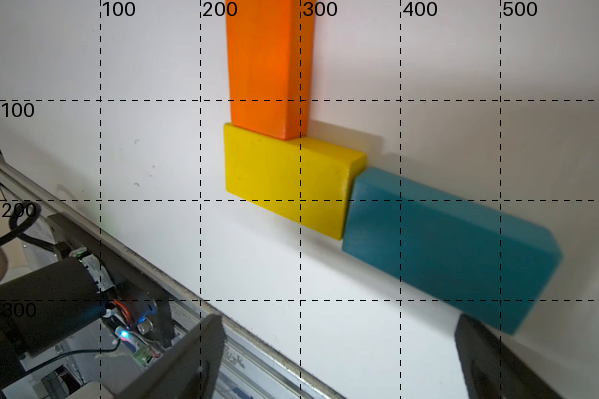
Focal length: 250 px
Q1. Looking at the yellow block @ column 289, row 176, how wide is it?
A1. That'd be about 1.2 inches.

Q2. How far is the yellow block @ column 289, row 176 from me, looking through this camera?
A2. 3.8 inches or so.

